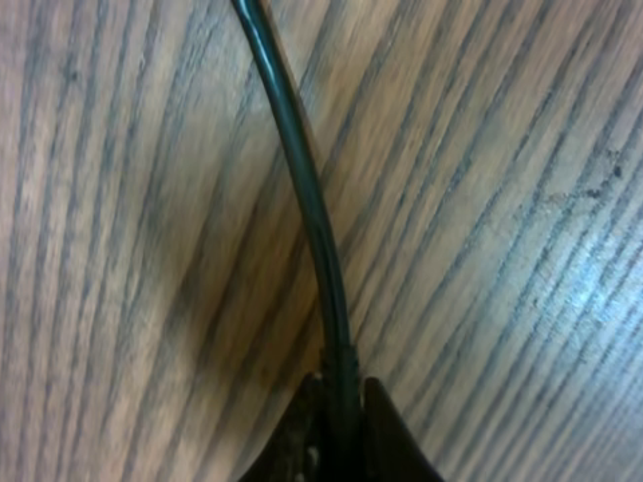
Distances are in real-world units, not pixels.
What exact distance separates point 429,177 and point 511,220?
2.0 cm

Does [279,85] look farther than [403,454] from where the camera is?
Yes

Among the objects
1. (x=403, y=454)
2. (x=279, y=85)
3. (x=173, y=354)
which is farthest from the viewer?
(x=173, y=354)

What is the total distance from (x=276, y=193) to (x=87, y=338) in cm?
5.9

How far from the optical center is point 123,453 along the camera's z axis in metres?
0.117

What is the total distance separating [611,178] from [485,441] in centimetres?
7.0

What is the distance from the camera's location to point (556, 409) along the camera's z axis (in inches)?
4.06

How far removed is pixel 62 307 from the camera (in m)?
0.106

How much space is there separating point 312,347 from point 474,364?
3.9cm

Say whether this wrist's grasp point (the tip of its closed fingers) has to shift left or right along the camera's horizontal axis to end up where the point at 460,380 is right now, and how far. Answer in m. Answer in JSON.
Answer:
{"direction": "right", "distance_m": 0.027}

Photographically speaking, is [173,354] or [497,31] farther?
[173,354]

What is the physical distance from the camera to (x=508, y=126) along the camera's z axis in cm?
8.5

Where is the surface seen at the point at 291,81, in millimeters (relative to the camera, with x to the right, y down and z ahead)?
(-6, -32, 87)

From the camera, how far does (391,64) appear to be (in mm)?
84

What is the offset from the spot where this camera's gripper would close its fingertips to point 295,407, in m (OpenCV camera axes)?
(-0.011, -0.005, -0.018)

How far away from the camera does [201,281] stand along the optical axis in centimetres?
10.1

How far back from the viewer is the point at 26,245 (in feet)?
0.334

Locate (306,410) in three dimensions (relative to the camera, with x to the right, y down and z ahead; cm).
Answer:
(-0.3, 3.0, 7.6)

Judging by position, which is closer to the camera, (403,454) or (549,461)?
(403,454)

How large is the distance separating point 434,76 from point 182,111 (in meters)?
0.051

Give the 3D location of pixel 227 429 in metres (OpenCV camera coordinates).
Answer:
(-0.024, 0.048, 0.112)

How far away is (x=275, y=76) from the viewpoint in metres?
0.085

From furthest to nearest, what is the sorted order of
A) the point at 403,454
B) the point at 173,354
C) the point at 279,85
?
the point at 173,354 → the point at 279,85 → the point at 403,454

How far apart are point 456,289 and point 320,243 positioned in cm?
3.2

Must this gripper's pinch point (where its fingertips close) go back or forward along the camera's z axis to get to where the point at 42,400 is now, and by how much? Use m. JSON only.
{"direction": "forward", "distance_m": 0.019}

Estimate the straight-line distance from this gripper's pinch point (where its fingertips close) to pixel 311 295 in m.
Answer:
0.024

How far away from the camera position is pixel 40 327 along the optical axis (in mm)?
108
